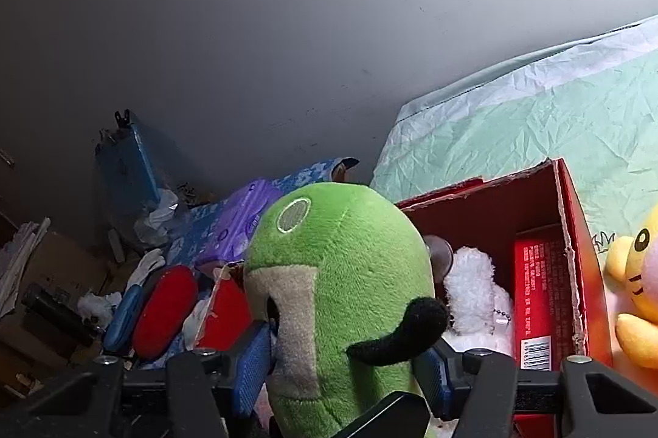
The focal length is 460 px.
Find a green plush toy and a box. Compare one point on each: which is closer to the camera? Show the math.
Green plush toy: pixel (339, 274), depth ≈ 12.3 cm
Box: pixel (59, 263), depth ≈ 107.6 cm
Comparison: 12.3 < 107.6
Answer: green plush toy
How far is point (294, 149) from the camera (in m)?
0.84
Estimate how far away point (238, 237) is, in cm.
63.2
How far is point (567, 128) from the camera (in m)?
0.43
